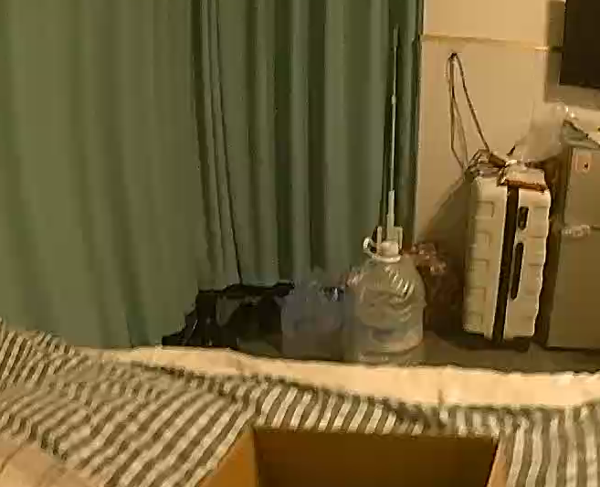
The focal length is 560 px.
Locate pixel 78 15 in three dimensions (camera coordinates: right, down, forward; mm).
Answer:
(-643, -674, 1447)

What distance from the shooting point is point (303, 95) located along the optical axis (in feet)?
7.783

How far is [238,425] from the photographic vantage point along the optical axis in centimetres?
58.3

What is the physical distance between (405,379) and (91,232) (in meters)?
1.151

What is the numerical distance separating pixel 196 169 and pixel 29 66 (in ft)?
4.005

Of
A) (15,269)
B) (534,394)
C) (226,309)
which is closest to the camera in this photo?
(534,394)

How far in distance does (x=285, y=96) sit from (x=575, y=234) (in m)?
1.312

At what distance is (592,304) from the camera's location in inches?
75.05

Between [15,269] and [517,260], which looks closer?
[15,269]

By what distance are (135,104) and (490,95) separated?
4.498 feet

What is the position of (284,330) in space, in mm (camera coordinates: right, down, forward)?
(-60, 327, 2127)

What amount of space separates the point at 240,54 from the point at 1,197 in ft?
4.645

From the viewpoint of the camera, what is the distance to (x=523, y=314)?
1.966 metres

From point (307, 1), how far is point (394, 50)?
42.5 cm

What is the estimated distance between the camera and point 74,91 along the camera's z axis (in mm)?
1475

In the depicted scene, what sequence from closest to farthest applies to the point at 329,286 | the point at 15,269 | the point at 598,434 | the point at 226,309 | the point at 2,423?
the point at 598,434, the point at 2,423, the point at 15,269, the point at 329,286, the point at 226,309

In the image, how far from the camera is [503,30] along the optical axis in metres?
2.091

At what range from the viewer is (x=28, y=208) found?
129.6 cm

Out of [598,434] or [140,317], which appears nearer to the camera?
[598,434]

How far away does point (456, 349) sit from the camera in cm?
201.8

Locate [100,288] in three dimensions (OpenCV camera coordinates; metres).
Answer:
(-0.621, 0.120, 1.677)

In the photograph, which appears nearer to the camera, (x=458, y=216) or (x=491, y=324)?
(x=491, y=324)

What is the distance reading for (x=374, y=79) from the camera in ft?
7.532
